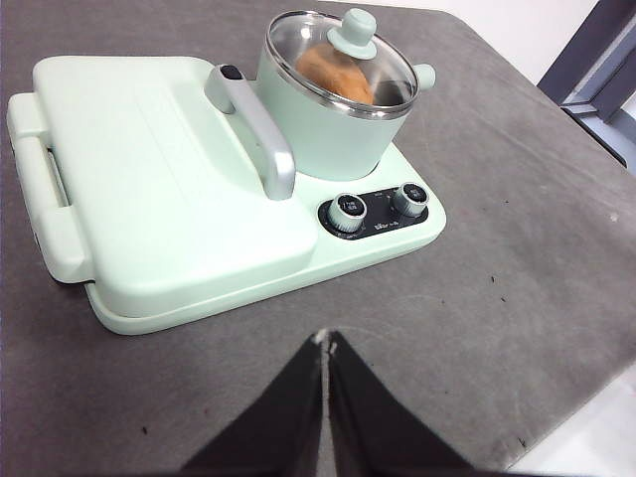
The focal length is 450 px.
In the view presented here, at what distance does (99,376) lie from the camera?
326 mm

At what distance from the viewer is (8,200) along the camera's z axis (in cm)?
38.7

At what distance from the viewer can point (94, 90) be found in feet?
1.227

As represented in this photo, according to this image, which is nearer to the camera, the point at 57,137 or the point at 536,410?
the point at 57,137

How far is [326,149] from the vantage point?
42.2 cm

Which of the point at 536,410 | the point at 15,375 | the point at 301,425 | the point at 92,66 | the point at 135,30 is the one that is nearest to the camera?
the point at 301,425

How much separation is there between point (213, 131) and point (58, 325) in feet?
0.639

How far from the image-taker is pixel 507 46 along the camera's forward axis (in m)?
1.295

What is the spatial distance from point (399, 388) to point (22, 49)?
0.542m

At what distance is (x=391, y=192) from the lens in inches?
18.59

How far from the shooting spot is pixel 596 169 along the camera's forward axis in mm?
806

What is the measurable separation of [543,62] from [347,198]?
4.392ft

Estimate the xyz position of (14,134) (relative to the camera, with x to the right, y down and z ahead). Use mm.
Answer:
(-236, -79, 343)

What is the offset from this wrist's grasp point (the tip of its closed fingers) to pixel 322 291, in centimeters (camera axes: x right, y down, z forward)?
(-0.4, 2.2, 31.5)

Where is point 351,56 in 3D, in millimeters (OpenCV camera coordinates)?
(23, -165, 408)

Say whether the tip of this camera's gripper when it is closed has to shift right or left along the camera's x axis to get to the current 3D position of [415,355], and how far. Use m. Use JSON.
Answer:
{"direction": "right", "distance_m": 0.085}

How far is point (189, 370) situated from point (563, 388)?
0.371 metres

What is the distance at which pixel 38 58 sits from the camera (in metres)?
0.505

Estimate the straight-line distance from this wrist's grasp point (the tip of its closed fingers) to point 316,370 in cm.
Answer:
2.4

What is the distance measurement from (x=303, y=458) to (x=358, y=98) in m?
0.384

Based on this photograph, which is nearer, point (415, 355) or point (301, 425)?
point (301, 425)

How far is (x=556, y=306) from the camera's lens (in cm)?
54.0

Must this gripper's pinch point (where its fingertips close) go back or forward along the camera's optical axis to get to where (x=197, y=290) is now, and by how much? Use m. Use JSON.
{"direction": "forward", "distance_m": 0.184}

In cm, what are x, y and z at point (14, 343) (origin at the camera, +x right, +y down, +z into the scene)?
(-22.0, 7.4, 32.0)

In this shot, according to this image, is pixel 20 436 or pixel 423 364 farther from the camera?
pixel 423 364

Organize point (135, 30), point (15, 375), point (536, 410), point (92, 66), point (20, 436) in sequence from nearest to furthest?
point (20, 436) → point (15, 375) → point (92, 66) → point (536, 410) → point (135, 30)

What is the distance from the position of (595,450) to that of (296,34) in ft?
1.615
